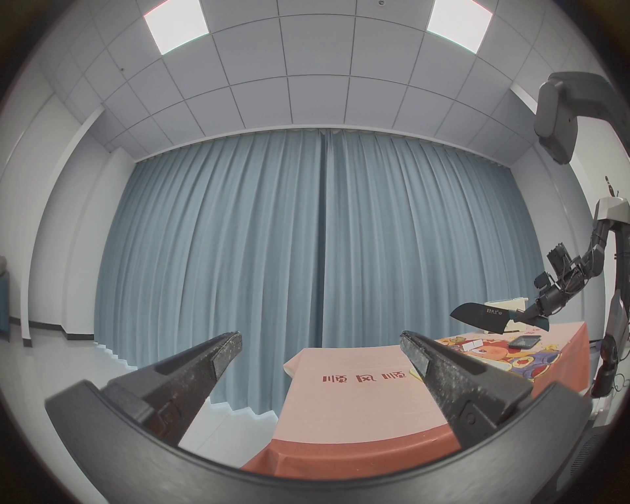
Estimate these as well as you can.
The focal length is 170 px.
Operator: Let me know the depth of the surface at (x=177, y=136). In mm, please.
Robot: 1654 millimeters or so.
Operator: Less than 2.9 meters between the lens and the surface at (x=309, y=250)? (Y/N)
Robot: Y
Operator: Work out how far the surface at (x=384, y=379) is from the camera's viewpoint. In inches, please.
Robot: I'd estimate 14.5 inches.
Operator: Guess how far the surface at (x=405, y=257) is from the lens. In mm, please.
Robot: I'd estimate 1287 millimeters.
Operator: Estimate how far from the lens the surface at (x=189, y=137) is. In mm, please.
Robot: It's roughly 1723 millimeters from the lens.
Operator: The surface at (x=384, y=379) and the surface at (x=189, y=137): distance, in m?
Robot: ~3.022 meters
